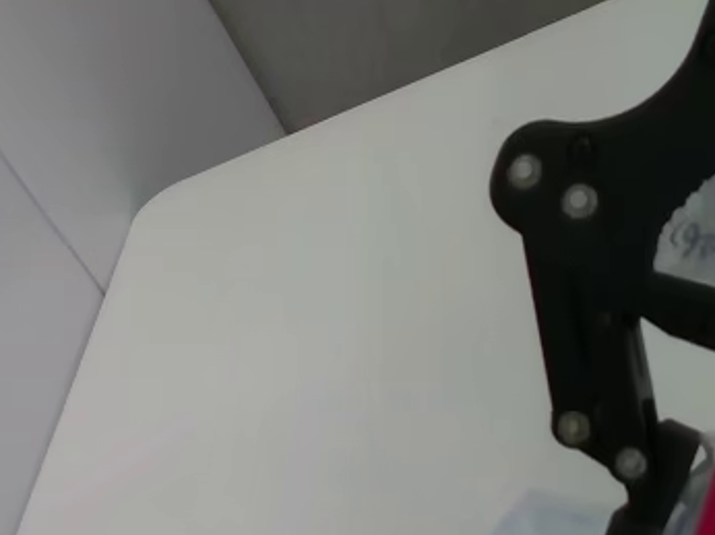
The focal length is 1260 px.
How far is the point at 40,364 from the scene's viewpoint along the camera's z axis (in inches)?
24.42

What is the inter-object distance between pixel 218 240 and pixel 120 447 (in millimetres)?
143

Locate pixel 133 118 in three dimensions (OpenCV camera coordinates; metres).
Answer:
(-0.142, -0.094, 0.789)

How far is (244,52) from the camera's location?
1.003m

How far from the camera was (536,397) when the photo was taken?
464mm

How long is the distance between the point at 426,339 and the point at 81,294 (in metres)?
0.237

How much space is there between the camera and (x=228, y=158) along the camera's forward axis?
92.7 centimetres

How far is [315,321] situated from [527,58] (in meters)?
0.183

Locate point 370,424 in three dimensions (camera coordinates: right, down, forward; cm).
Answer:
(0.5, 6.2, 49.8)

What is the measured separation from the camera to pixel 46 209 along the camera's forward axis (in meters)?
0.668

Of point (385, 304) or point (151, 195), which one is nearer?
point (385, 304)

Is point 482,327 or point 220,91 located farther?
point 220,91

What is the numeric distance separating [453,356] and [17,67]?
1.051 ft

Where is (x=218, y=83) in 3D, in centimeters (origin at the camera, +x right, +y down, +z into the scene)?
(-10.5, -13.9, 94.2)

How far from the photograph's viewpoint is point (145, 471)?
1.811 ft

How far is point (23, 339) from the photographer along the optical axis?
0.615 metres

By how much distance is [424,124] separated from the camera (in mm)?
648

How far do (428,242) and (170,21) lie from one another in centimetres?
39.7

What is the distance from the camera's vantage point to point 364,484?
1.557 ft

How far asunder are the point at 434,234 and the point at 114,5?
0.347 m
